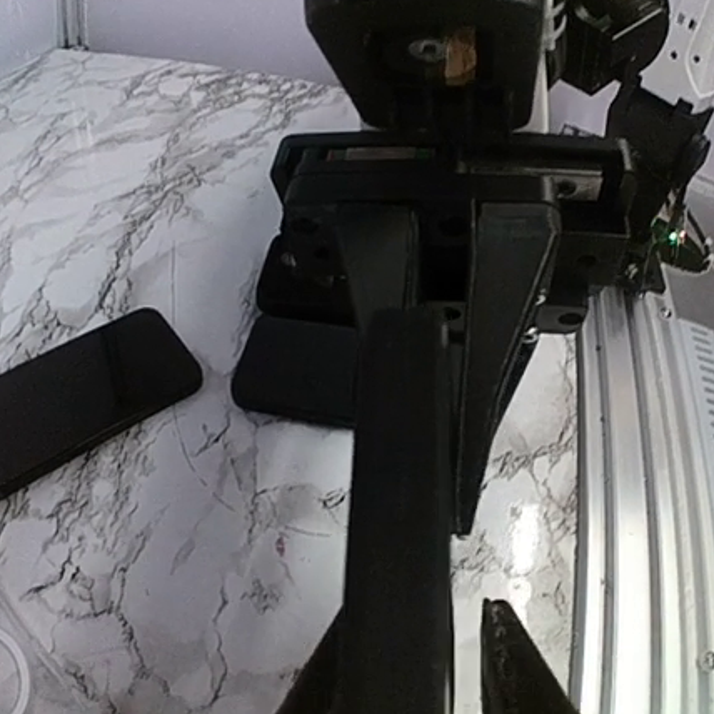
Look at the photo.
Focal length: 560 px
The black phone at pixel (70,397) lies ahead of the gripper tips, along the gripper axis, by 0.161 meters.
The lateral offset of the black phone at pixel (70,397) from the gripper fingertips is 0.189 meters left.
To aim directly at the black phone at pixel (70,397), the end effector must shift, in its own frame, down.
